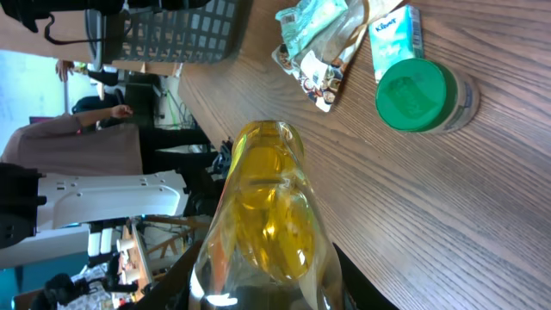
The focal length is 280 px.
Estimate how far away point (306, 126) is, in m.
0.474
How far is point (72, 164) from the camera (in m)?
1.205
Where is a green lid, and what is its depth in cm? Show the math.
Location: (416, 96)
Endpoints: (416, 58), (416, 131)
Size in pixels = 131 − 58 = 73 px
True size ≈ 6.3 cm
Depth = focal length × true size / size in pixels = 280 × 6.3 / 73 = 24.2 cm
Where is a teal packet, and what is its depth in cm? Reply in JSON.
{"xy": [305, 20], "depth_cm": 40.3}
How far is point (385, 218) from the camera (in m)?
0.361
